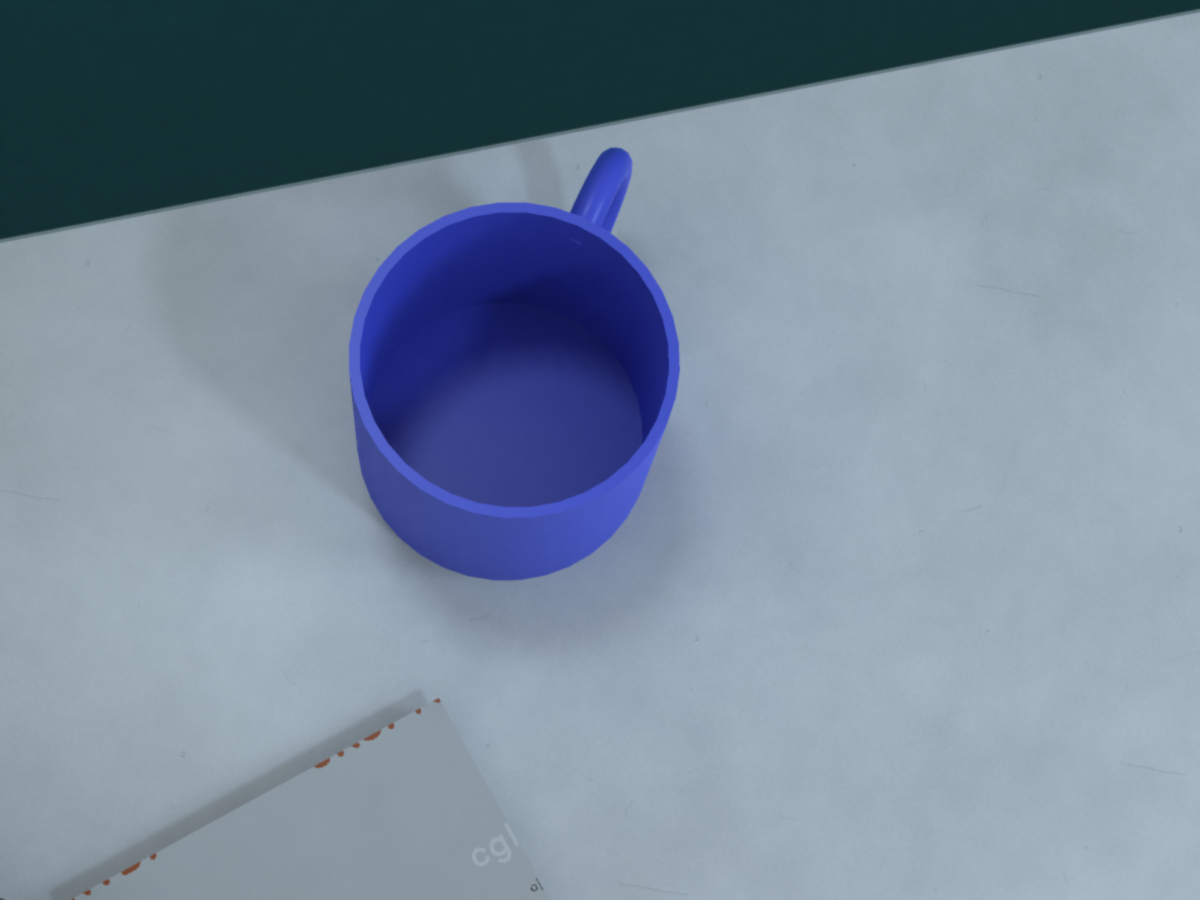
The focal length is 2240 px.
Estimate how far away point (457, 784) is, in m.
0.658
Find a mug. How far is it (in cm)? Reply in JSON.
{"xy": [513, 382], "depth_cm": 69.7}
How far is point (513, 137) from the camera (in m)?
1.649
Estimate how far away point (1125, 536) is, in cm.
70.4
